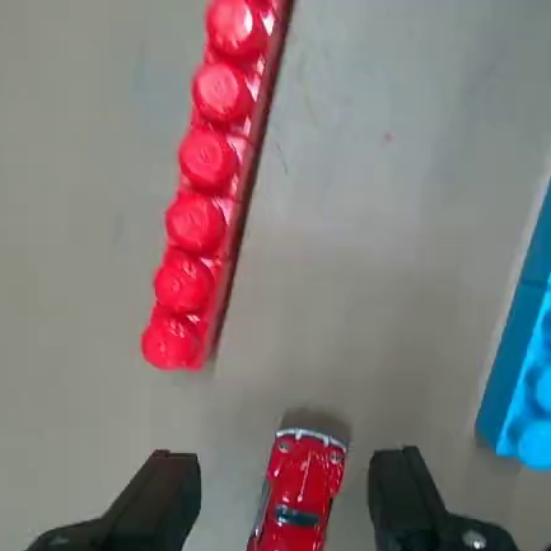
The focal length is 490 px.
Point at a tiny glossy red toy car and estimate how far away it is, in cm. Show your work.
Pixel: (306, 465)
Endpoints: (260, 509), (327, 526)
Size in the image = √((327 - 260)² + (526 - 509)²) = 69 px
Actual size ≈ 3.9 cm
Depth = focal length × actual size / size in the image = 490 × 3.9 / 69 = 27.7 cm
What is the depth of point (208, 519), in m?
0.32
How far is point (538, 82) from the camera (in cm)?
28.5
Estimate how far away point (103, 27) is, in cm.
28.2
